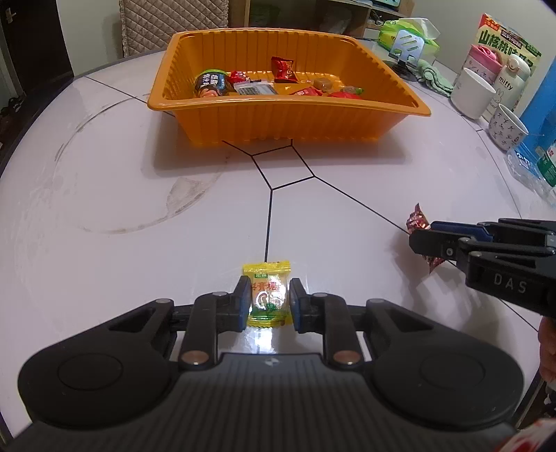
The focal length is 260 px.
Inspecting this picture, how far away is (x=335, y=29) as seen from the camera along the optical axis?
1.006m

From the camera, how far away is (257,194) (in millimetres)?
220

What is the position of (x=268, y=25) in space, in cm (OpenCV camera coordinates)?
(-1.5, -101.7, 107.5)

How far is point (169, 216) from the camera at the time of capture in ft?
0.655

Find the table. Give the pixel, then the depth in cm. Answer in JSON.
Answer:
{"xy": [104, 156], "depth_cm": 22.7}

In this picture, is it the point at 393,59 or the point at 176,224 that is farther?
the point at 393,59

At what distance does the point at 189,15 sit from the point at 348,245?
1042mm

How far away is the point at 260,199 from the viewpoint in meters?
0.218

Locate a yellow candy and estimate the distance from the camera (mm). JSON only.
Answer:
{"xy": [268, 296], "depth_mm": 161}

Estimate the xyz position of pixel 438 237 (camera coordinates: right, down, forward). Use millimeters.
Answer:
(116, 13, 153)

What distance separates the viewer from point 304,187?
230 millimetres

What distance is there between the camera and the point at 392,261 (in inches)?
7.86

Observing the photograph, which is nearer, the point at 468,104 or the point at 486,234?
the point at 486,234

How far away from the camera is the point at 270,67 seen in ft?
1.104

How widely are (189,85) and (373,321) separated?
12.46 inches

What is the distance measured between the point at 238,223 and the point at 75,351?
0.526ft

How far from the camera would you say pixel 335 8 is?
3.096 feet

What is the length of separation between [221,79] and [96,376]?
320 mm

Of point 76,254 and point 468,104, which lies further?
point 468,104

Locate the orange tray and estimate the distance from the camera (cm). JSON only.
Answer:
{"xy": [278, 115], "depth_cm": 21.8}
